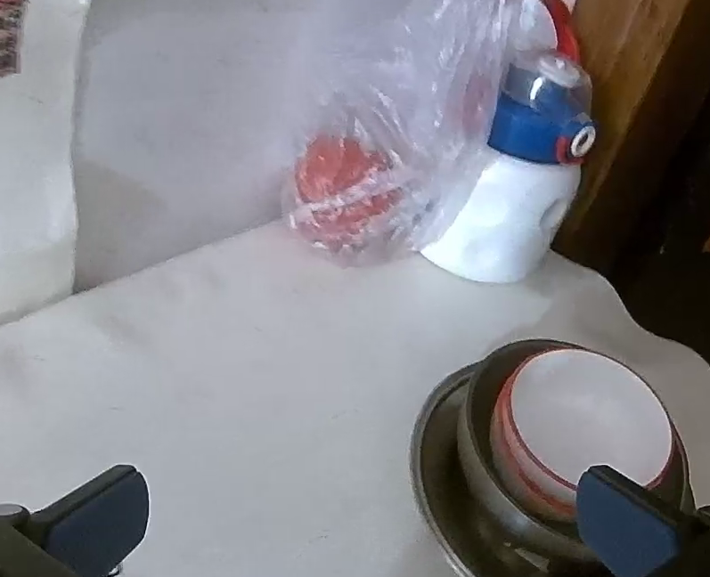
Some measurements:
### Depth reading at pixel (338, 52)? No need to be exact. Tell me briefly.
About 406 mm from the camera.

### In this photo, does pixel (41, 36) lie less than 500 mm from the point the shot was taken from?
yes

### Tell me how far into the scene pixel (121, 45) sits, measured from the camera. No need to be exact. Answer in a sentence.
It's about 297 mm away.

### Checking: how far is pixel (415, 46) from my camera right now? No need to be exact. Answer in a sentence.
Pixel (415, 46) sits about 334 mm away.

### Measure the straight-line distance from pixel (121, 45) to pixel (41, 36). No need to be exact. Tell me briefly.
Just about 45 mm.

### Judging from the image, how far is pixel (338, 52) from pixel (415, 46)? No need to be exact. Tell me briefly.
roughly 86 mm

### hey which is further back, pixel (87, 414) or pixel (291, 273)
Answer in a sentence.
I'd go with pixel (291, 273).

